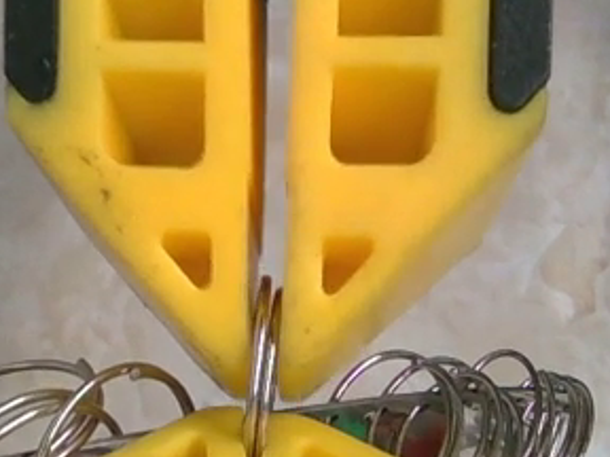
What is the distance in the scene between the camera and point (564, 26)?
1.551 ft

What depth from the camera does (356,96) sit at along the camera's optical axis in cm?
8.7

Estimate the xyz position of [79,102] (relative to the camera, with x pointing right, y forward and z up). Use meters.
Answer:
(-0.023, 0.083, 0.013)

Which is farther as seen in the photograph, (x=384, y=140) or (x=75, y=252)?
(x=75, y=252)

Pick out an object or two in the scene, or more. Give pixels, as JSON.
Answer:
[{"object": "keyring", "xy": [263, 350]}]

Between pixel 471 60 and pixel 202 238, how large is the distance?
0.105ft

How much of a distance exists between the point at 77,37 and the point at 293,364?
0.131 feet

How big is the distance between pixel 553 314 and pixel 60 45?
30.7 cm

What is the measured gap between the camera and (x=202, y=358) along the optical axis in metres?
0.087

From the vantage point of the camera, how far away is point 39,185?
377mm

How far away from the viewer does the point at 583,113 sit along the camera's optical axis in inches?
16.96

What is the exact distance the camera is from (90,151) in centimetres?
8.3

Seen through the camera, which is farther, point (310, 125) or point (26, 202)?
point (26, 202)

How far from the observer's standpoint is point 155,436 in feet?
0.282

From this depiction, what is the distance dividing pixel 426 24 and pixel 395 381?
0.234m

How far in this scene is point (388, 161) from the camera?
9.6 cm

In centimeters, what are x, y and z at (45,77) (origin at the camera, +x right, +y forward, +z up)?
(-2.7, 8.3, 1.6)

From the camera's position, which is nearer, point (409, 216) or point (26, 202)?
point (409, 216)
